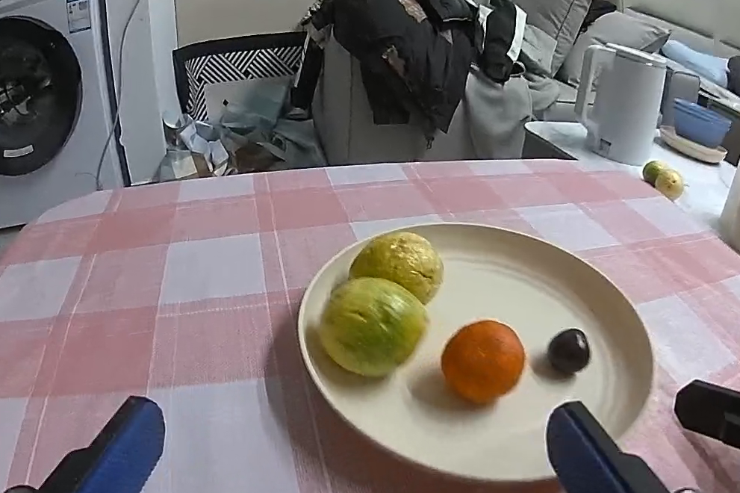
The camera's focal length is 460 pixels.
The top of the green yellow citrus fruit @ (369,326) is 51 millimetres above the tabletop.
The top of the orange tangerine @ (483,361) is 39 millimetres above the tabletop.
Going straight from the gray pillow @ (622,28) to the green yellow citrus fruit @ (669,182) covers 1086 millimetres.
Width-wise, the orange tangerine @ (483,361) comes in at 40 millimetres.
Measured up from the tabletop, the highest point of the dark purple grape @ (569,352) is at 25 millimetres.
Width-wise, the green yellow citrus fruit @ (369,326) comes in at 46 millimetres.
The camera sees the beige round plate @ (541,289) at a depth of 293 millimetres.
